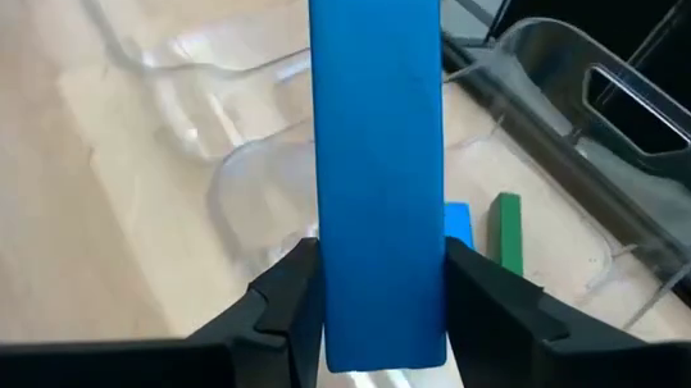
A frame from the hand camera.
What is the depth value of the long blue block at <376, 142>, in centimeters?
9.4 centimeters

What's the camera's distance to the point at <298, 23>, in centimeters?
41.2 centimeters

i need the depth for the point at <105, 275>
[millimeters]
275 millimeters

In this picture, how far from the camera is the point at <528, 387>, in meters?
0.064 meters

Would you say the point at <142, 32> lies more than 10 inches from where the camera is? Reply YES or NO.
YES

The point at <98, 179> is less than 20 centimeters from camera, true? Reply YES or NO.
NO

